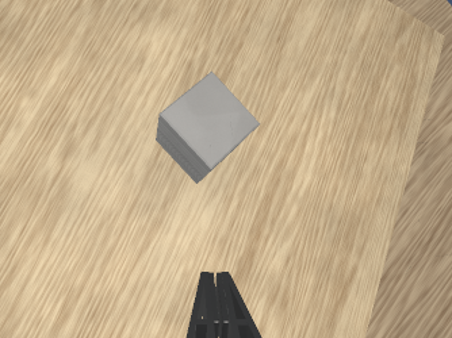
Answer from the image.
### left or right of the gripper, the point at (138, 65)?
Left.

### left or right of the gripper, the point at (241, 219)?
Right.

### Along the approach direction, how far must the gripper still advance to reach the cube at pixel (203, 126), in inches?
Roughly 3.2 in.

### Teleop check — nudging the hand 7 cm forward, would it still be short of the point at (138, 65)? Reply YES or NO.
YES.

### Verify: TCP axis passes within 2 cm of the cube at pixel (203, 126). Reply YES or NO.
NO.

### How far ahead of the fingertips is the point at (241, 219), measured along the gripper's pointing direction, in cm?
Roughly 9.8 cm.

